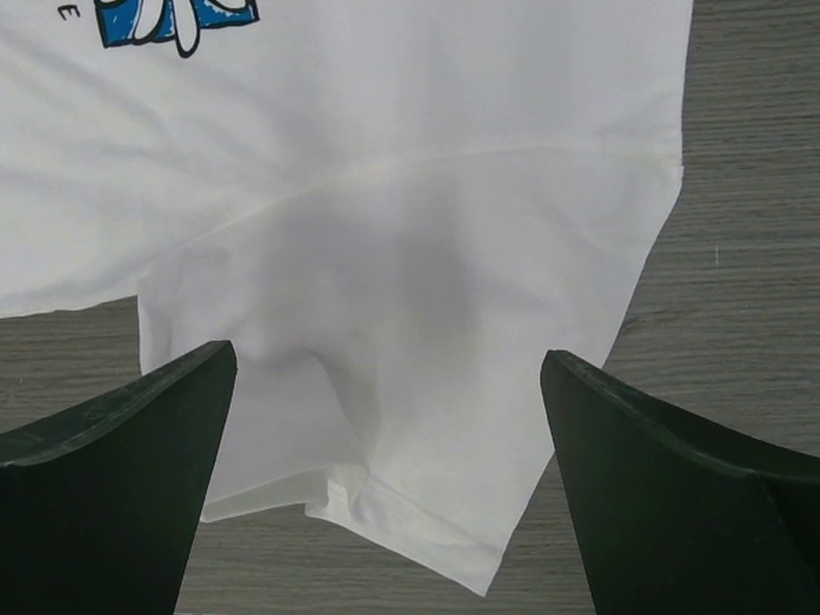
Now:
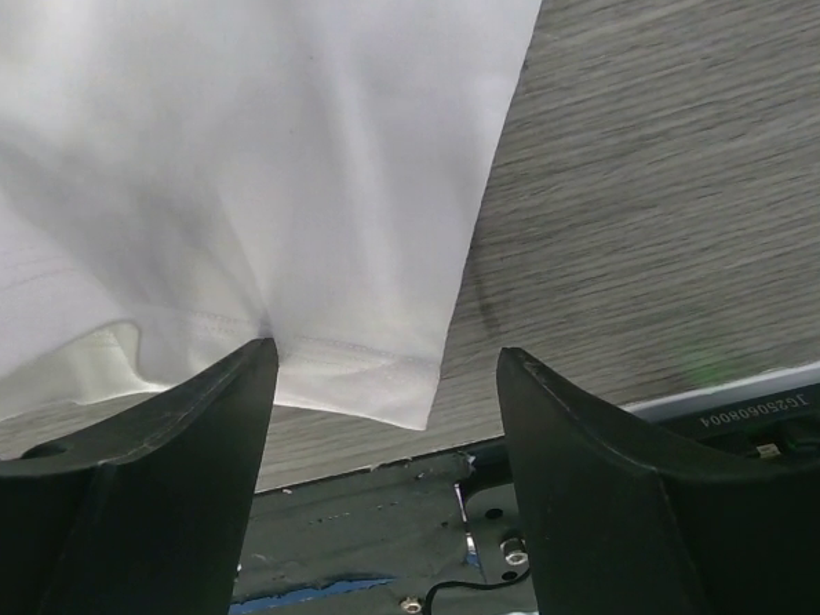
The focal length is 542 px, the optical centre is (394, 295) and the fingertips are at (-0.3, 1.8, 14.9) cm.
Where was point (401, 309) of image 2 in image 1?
[481, 508]
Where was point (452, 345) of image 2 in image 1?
[513, 544]
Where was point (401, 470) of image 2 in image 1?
out of view
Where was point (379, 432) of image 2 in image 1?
[454, 594]
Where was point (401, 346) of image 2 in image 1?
[482, 535]
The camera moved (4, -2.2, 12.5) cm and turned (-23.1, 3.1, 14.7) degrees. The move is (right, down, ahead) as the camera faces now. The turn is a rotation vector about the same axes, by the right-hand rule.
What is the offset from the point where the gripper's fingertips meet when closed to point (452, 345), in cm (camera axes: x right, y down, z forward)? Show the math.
Match in image 1: (513, 544)
Lens distortion: small
With the camera's turn undone = (513, 544) rotated by (23.1, -3.1, -14.7) degrees = (501, 280)
Disparity in y = 280 - 345 = -65 px
Pixels from centre = 280 - 295 = -15 px
Depth = (focal length * move down - pixels from centre * move ahead) / disparity = (542 * (-2.2) - (-15) * 12.5) / (-65) = (-1192.4 - (-187.5)) / (-65) = -1004.9 / (-65) = 15.5 cm
Right of the camera = (x - centre x) * depth / focal length = (452 - 394) * 15.5 / 542 = 1.7 cm
Down from the camera = (y - centre y) * depth / focal length = (345 - 295) * 15.5 / 542 = 1.4 cm
From the fingertips = (right, down, depth) - fingertips = (1.7, 1.4, 15.5) - (-0.3, 1.8, 14.9) = (2.0, -0.4, 0.6) cm
Would closing now pinch that exact spot? maybe
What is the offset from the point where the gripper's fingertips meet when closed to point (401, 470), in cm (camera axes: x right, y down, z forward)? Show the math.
Match in image 1: out of view, so can't triangulate
Estimated depth ≈ 18.4 cm
Right of the camera = (x - centre x) * depth / focal length = (401 - 394) * 18.4 / 542 = 0.2 cm
Down from the camera = (y - centre y) * depth / focal length = (470 - 295) * 18.4 / 542 = 5.9 cm
From the fingertips = (right, down, depth) - fingertips = (0.2, 5.9, 18.4) - (-0.3, 1.8, 14.9) = (0.5, 4.1, 3.5) cm
Would closing now pinch that exact spot? no
